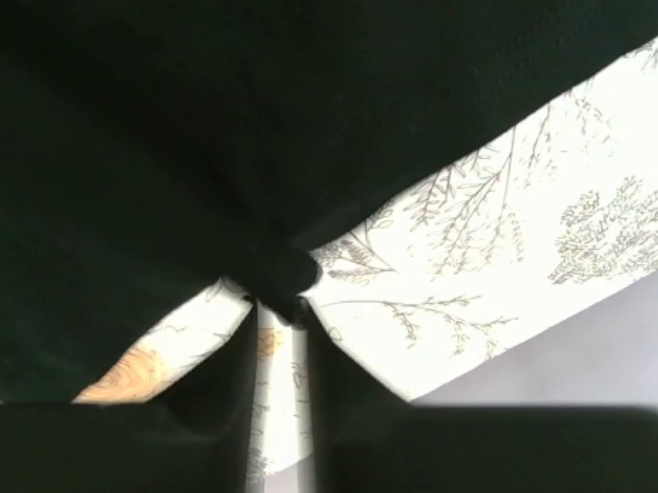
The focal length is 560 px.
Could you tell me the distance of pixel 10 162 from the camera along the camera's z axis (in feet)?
0.417

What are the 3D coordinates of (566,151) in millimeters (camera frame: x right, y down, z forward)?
(75, -30, 181)

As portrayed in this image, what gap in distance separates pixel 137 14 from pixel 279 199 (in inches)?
2.40

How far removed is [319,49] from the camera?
0.434 feet

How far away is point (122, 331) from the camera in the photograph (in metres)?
0.176

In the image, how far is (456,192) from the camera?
0.594ft

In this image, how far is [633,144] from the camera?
18.7 centimetres

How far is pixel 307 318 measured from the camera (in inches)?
5.06

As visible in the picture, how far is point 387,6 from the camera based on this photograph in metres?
0.129

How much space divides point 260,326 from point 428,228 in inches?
3.35

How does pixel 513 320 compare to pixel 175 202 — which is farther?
pixel 513 320

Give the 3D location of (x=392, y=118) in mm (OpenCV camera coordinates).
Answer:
(17, -34, 148)

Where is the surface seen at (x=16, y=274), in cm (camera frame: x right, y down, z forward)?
(-9.0, 0.8, 15.3)

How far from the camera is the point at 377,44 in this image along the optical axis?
134 millimetres

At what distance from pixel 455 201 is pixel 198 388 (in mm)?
121

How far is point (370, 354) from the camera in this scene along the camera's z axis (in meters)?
0.227

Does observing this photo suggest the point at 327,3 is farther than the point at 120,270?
No

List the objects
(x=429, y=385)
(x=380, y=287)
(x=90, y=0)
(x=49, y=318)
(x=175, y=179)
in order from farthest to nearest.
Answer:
1. (x=429, y=385)
2. (x=380, y=287)
3. (x=49, y=318)
4. (x=175, y=179)
5. (x=90, y=0)

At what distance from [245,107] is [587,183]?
121 mm

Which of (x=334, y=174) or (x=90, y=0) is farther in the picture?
(x=334, y=174)

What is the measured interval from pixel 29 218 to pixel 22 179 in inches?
0.50

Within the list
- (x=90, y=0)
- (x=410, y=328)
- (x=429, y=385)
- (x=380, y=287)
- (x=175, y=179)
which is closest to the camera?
(x=90, y=0)

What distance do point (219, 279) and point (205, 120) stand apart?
0.050 meters
